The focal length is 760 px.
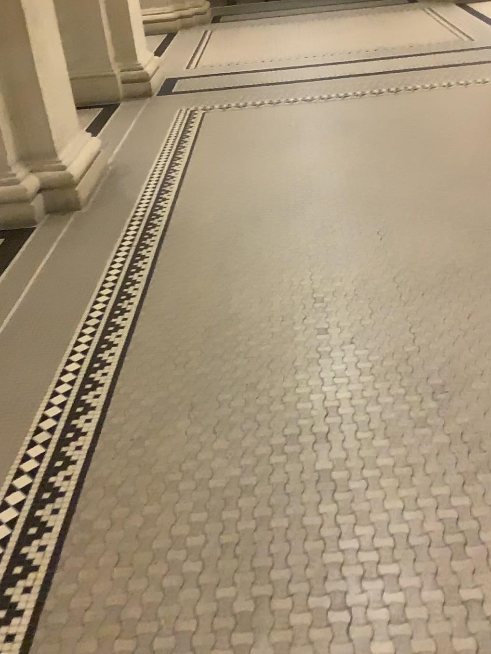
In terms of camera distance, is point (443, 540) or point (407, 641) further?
point (443, 540)

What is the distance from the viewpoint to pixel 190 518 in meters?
1.89

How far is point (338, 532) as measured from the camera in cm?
179

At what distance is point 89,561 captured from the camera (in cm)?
181

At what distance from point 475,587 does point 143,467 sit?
908mm

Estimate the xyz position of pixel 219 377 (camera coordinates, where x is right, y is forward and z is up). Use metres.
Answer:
(-0.08, 2.43, -0.16)

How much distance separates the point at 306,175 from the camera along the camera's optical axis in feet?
13.4

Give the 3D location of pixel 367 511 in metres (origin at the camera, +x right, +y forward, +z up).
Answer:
(0.29, 1.84, -0.44)

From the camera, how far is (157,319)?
9.20ft

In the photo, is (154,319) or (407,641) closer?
(407,641)

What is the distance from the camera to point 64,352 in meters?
2.68

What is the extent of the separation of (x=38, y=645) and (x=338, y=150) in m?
3.43

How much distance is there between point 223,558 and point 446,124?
3.57 metres

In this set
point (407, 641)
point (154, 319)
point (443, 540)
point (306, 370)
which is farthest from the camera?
point (154, 319)

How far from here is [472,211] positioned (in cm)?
341

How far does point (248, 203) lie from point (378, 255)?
900 millimetres

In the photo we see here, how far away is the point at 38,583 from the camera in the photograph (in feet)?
5.78

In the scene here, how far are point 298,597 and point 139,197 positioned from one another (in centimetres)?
277

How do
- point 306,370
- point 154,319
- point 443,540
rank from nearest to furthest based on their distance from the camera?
point 443,540, point 306,370, point 154,319

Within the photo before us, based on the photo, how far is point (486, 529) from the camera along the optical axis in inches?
69.2

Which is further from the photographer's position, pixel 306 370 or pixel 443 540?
pixel 306 370

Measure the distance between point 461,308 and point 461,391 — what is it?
0.50 metres

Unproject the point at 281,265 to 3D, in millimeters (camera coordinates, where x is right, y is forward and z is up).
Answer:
(144, 3100, 250)
